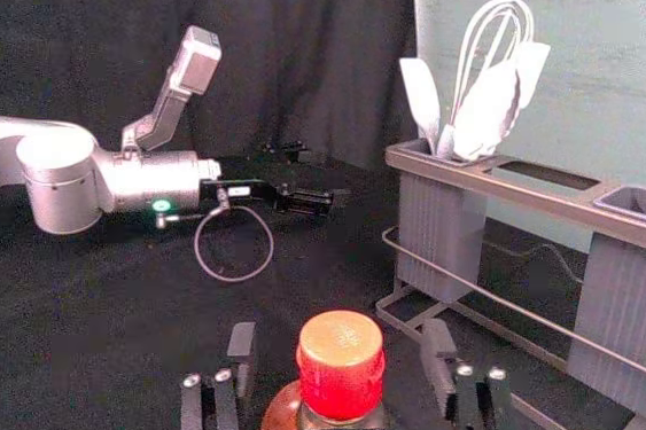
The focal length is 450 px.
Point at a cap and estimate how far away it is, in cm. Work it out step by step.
Position in the image: (340, 358)
Edge pixels: (298, 365), (383, 365)
Span in pixels = 383 − 298 = 85 px
Physical span ≈ 2.6 cm
Depth = focal length × physical span / span in pixels = 450 × 2.6 / 85 = 13.8 cm
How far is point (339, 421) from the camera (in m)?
0.139
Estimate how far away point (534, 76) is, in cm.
32.0
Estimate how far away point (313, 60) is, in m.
0.957
